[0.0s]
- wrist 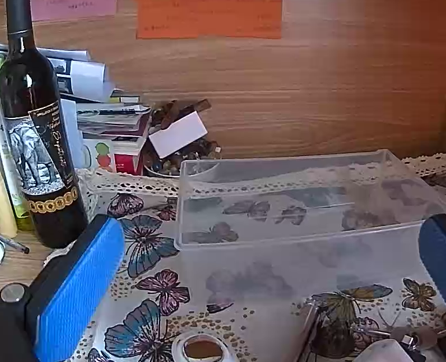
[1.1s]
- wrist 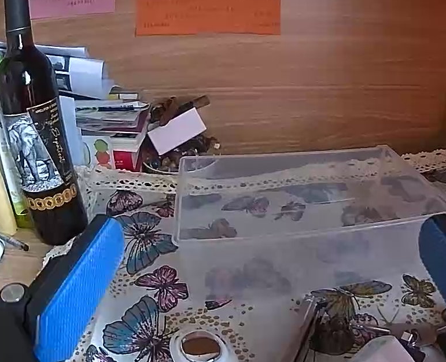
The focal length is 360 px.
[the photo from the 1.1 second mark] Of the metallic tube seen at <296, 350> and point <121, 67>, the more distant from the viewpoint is point <121, 67>.
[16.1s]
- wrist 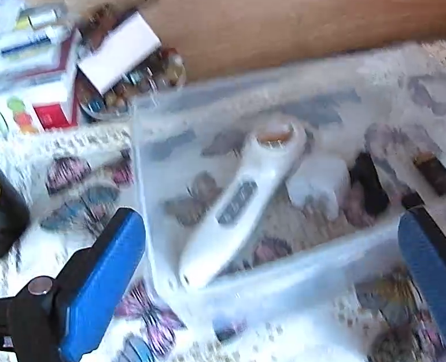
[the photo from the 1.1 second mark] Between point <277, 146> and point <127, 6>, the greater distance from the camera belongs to point <277, 146>.
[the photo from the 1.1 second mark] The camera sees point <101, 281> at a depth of 10.2 cm.
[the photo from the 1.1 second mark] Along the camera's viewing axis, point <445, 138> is 55.1 cm out.
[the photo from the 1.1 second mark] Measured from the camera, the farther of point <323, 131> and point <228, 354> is point <323, 131>.
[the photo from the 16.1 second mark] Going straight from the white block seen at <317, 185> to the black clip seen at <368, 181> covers 4.8 cm.
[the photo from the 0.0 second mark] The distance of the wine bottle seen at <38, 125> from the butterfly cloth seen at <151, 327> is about 21.5 cm.
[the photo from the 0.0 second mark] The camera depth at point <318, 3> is 45.5 cm.
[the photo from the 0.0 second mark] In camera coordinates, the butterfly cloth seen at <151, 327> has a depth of 28.2 cm.
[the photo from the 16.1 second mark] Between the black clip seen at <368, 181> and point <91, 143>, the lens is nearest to the black clip seen at <368, 181>.
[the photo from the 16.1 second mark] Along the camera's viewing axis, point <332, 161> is 24.4 cm out.
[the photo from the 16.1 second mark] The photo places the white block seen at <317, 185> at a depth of 23.9 cm.
